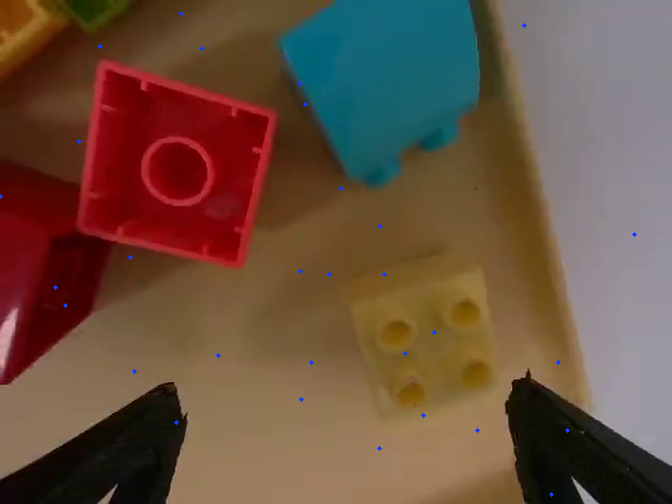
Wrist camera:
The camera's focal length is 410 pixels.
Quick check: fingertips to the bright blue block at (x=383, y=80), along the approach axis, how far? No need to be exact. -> Around 10 mm
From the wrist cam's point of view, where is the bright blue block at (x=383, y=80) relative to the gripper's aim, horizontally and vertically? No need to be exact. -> Right by 6 mm, then up by 69 mm
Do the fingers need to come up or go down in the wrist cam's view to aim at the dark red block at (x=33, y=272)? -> Up
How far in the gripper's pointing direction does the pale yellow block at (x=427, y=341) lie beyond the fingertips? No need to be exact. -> Around 10 mm
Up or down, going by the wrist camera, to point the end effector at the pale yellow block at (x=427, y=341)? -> Up
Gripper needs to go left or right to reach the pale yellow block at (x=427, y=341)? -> Right
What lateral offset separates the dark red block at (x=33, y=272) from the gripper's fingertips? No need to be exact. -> Left by 56 mm
